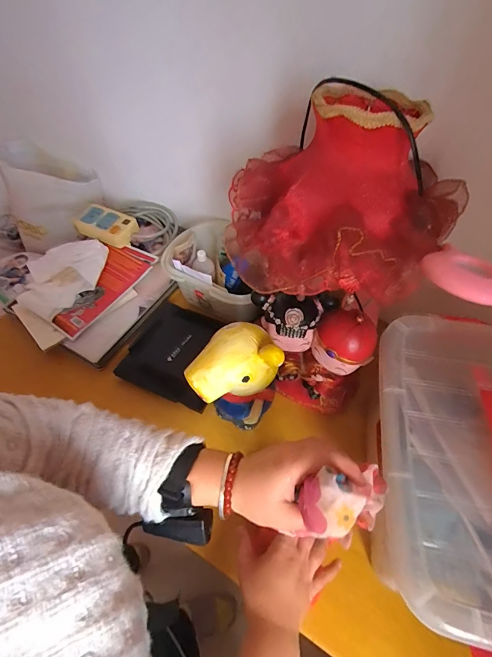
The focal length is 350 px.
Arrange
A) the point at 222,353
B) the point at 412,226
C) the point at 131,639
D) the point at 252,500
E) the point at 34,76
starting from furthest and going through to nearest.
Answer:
the point at 34,76
the point at 222,353
the point at 412,226
the point at 252,500
the point at 131,639

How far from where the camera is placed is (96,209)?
2.592 ft

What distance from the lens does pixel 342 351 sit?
441 mm

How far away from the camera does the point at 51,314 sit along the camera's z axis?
0.656 meters

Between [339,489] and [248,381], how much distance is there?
0.177 meters

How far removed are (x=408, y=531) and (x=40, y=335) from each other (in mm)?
655

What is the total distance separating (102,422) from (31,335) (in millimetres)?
416

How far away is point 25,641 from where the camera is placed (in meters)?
0.176

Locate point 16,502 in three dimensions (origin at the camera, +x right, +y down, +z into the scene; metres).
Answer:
(-0.141, 0.107, 0.214)

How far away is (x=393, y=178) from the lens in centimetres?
34.5

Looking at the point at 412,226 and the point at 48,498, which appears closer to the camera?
the point at 48,498

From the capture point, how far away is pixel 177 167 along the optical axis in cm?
101.1

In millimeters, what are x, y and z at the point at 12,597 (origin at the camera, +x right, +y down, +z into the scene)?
(-119, 138, 177)

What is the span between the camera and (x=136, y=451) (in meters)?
0.337

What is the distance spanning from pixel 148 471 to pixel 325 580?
0.881 feet

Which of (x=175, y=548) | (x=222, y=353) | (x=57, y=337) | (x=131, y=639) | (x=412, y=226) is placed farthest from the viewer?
(x=175, y=548)

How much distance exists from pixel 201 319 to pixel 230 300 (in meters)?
0.077

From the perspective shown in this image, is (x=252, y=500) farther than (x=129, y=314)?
No

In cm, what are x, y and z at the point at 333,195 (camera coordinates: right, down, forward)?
(9.1, -13.8, 35.9)

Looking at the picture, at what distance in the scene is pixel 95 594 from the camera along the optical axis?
8.23 inches

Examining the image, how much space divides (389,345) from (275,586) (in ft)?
1.030

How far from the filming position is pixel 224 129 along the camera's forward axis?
899 mm
